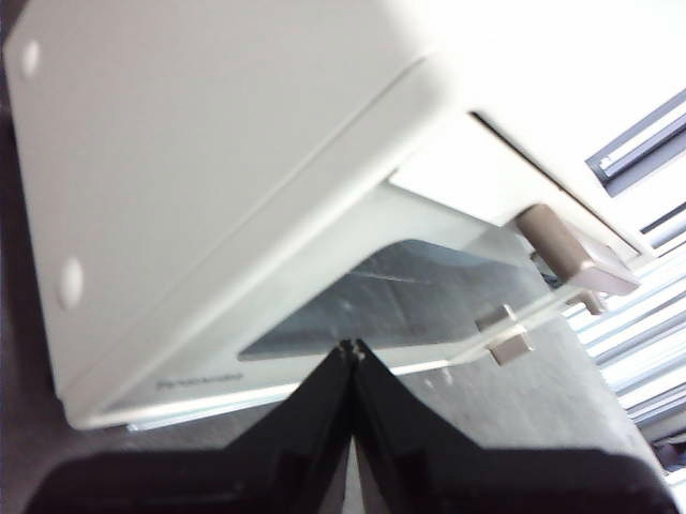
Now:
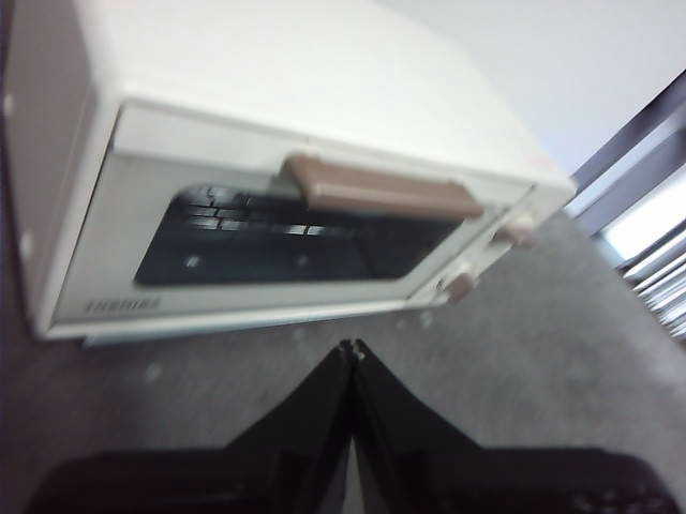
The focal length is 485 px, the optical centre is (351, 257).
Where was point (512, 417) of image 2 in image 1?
hidden
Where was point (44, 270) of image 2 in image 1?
[123, 337]
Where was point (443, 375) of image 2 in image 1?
hidden
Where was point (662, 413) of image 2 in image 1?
hidden
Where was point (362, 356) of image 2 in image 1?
on the gripper
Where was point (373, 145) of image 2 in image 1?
[584, 205]
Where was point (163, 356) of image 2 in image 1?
[207, 438]
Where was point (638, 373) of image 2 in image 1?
[601, 430]
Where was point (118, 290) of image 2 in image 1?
[210, 365]
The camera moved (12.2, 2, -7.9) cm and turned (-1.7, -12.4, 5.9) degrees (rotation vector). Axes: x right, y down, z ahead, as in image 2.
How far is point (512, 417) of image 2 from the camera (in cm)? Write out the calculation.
In image 1: hidden, so can't triangulate
Depth ≈ 49.6 cm
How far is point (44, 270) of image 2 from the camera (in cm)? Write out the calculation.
In image 1: (123, 337)
Lens distortion: small
With the camera's turn undone = (123, 337) rotated by (1.7, 12.4, -5.9) degrees = (249, 333)
Shift in x = 249 - 44 = 205 px
Pixels from centre = 249 - 351 = -102 px
Depth = (focal length * move right - pixels from centre * move ahead) / shift = (485 * 12.2 - (-102) * (-7.9)) / 205 = (5917 - 805.8) / 205 = 5111.2 / 205 = 24.9 cm
